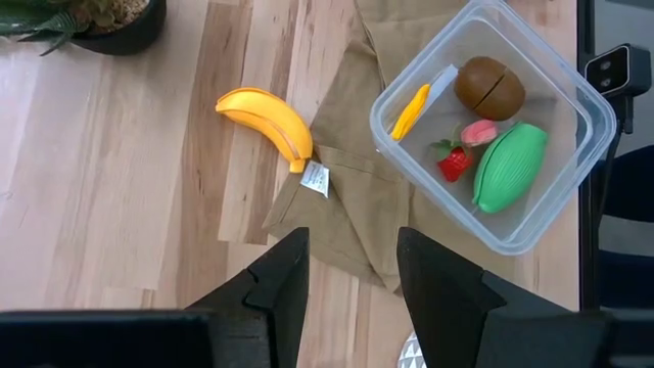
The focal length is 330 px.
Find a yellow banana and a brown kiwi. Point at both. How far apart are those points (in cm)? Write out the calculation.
Yellow banana: at (272, 122), depth ≈ 28.8 cm
Brown kiwi: at (488, 86), depth ≈ 30.0 cm
Difference across the image ≈ 19.8 cm
Depth difference = 30.0 − 28.8 = 1.2 cm
Straight-line distance = √(difference across the image² + depth difference²) = √(19.8² + 1.2²) = 19.8 cm
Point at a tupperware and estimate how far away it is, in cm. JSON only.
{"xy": [591, 153], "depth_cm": 28.2}
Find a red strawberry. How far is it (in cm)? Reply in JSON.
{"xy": [454, 163], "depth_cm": 30.6}
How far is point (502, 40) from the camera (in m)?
0.302
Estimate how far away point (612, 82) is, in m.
0.328
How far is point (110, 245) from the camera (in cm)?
28.5
